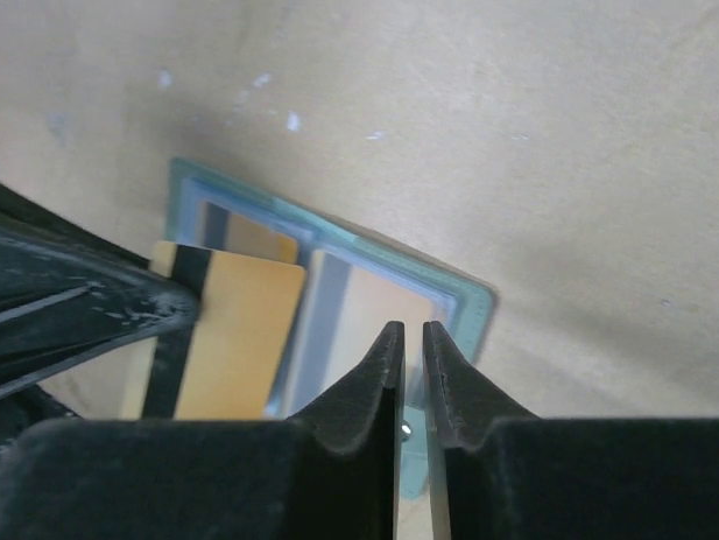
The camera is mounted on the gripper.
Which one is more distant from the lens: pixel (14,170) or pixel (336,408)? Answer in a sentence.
Pixel (14,170) is farther.
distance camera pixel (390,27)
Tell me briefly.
About 177 mm.
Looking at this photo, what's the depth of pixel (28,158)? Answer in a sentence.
It's about 300 mm away.
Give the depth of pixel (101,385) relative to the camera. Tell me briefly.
Approximately 323 mm.
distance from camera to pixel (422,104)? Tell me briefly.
178 mm from the camera.
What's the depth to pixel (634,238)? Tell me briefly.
Looks like 152 mm.
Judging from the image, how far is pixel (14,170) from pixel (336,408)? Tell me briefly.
Close to 306 mm.
